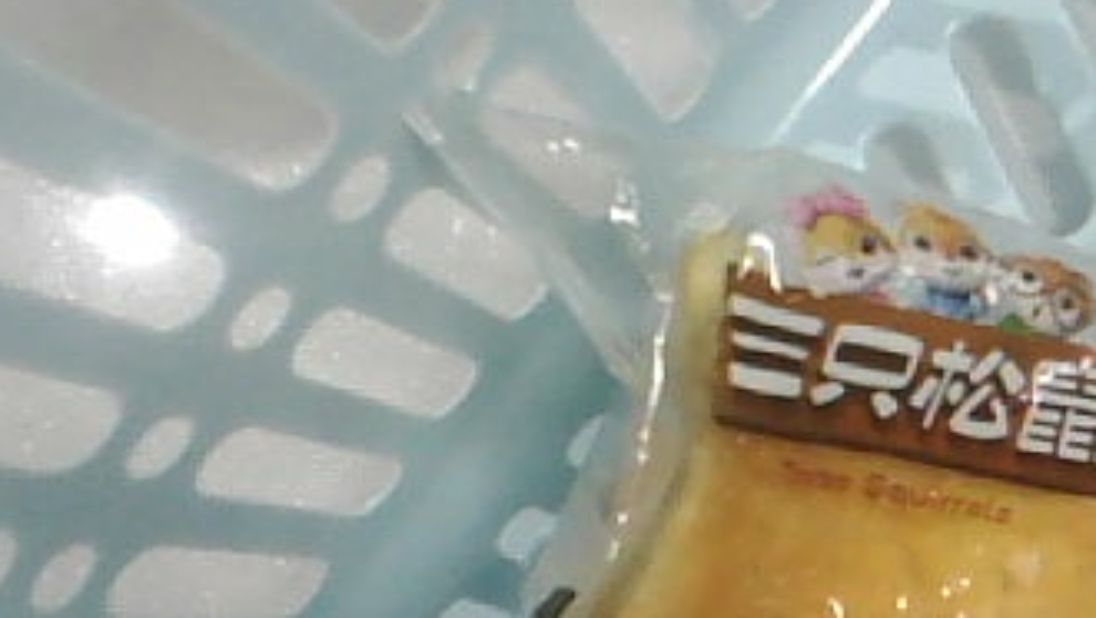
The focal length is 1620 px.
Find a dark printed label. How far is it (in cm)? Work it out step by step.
Position in the image: (855, 373)
Opposite edges: (915, 457), (944, 317)
Size in pixels = sqrt((944 - 915)**2 + (457 - 317)**2) = 143 px
Actual size ~ 1.8 cm
Distance from the camera = focal length * actual size / size in pixels = 1620 * 1.8 / 143 = 20.4 cm
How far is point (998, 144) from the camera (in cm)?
26.4
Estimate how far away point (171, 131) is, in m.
0.156
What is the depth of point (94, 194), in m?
0.153
